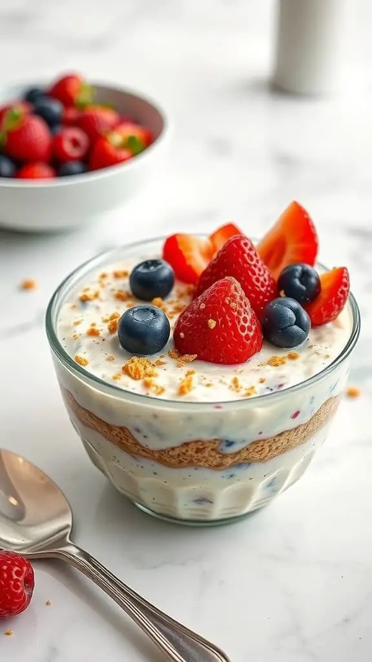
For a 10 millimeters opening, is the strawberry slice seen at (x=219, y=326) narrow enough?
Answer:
No.
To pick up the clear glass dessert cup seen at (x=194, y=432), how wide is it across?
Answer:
89 millimeters.
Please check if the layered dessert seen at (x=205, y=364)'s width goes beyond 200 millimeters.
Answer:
No.
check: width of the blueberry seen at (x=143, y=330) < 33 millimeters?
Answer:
Yes.
